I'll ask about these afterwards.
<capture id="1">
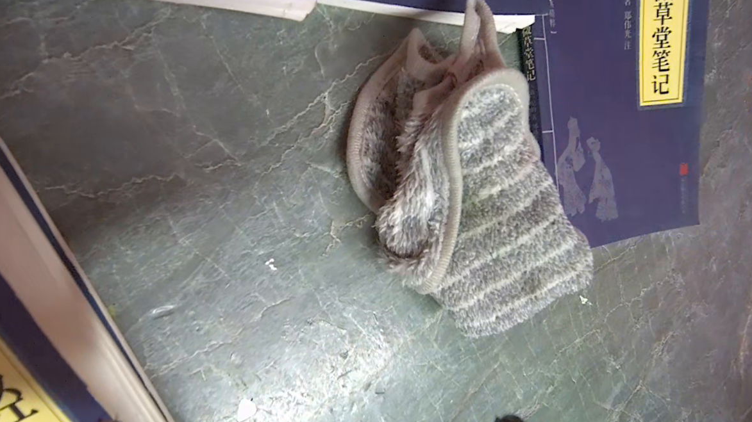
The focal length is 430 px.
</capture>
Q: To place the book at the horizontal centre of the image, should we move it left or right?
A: Left
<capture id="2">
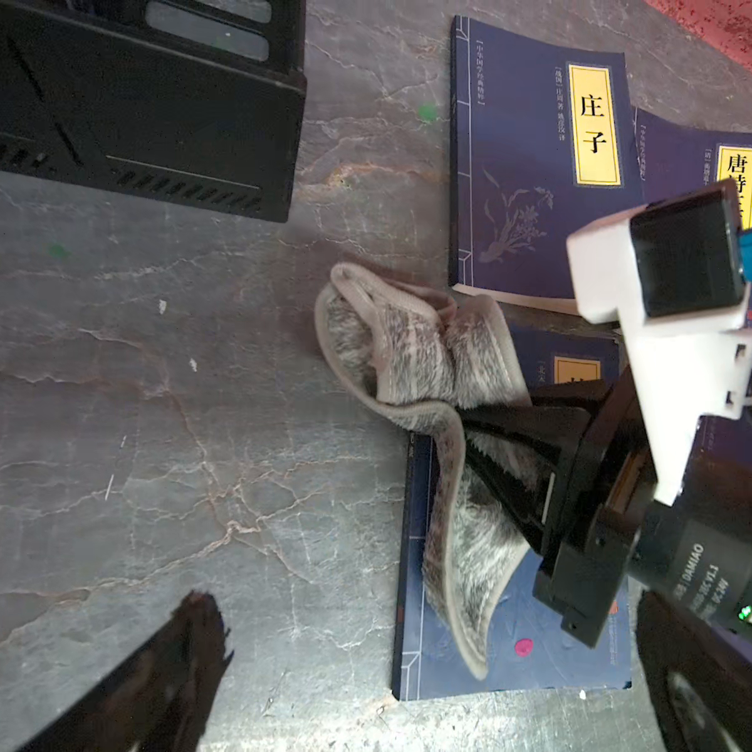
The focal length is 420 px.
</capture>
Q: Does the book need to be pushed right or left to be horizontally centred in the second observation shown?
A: Left
